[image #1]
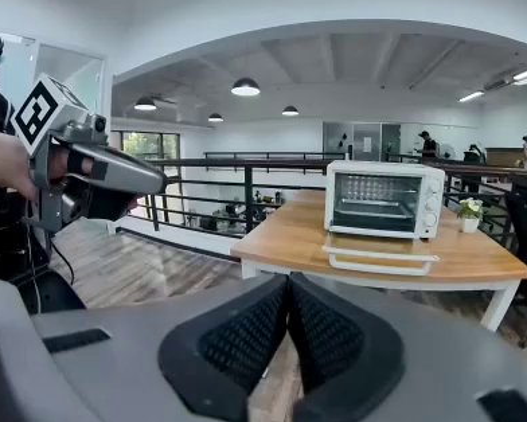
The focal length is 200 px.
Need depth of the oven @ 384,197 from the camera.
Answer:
0.85 meters.
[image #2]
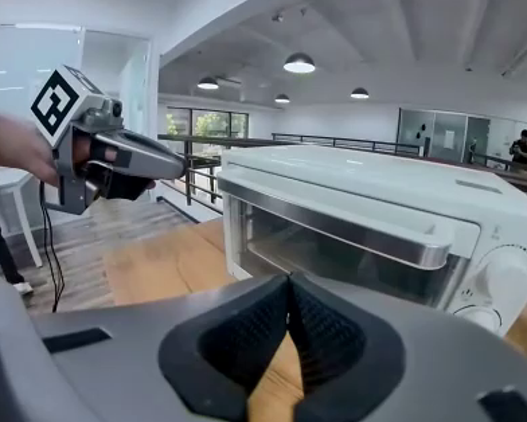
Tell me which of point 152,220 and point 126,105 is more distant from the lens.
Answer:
Point 126,105.
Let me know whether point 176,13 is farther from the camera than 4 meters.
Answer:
Nope.
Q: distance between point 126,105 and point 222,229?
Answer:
3.63 meters.
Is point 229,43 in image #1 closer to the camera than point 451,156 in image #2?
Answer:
Yep.
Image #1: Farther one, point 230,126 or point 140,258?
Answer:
Point 230,126.
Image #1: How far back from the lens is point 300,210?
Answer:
1.08 meters.
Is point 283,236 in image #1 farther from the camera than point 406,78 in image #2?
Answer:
Nope.
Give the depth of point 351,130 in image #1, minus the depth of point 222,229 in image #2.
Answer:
4.81 meters.
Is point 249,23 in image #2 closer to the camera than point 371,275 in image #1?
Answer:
Nope.
